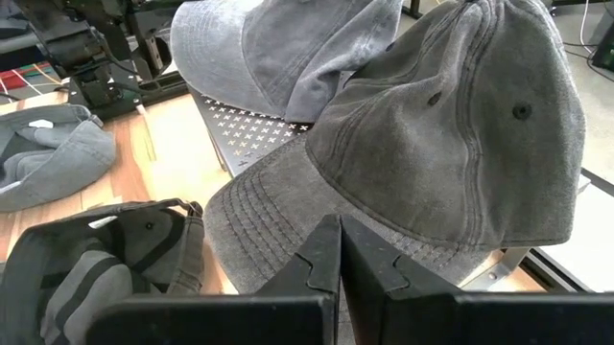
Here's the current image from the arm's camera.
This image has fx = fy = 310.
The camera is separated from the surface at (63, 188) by 0.427 m.
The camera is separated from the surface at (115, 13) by 0.323 m.
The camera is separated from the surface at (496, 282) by 0.312 m.
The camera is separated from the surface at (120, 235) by 0.372 m.
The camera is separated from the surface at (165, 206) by 0.328 m.
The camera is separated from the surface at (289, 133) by 0.272 m.
